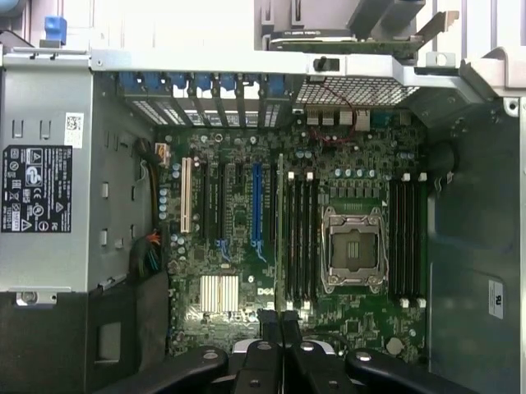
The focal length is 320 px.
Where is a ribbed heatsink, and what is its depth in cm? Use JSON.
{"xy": [220, 295], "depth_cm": 37.5}
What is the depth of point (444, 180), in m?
0.36
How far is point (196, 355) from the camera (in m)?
0.09
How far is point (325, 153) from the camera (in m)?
0.39
